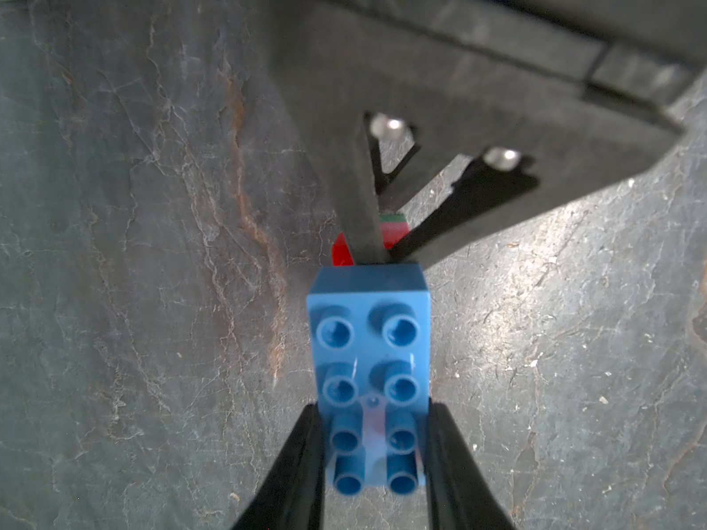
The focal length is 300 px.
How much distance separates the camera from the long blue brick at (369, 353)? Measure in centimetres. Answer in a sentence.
The long blue brick at (369, 353) is at a depth of 7.9 centimetres.
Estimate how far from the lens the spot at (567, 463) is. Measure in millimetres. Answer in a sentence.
In camera coordinates, the spot at (567, 463) has a depth of 203 millimetres.
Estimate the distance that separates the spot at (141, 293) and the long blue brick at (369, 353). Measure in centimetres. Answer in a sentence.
The distance separating the spot at (141, 293) and the long blue brick at (369, 353) is roughly 17.9 centimetres.
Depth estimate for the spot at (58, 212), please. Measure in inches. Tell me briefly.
The spot at (58, 212) sits 7.3 inches from the camera.
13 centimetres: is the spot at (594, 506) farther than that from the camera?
Yes
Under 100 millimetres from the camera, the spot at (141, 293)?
No
